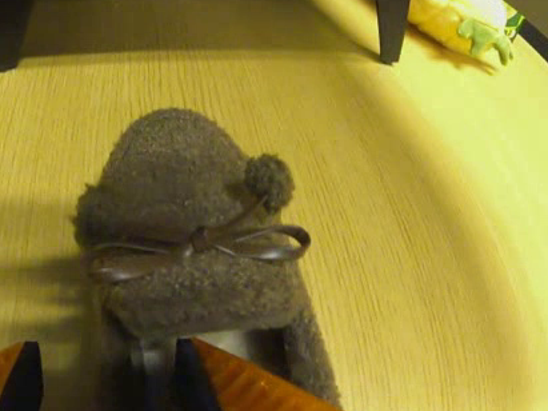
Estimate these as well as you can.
the point at x=343, y=322 vs the yellow plush toy farther:
the yellow plush toy
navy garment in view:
no
closer: the point at x=380, y=352 or the point at x=323, y=128:
the point at x=380, y=352
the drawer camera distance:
drawer not found
distance camera to the point at x=98, y=152:
9 inches
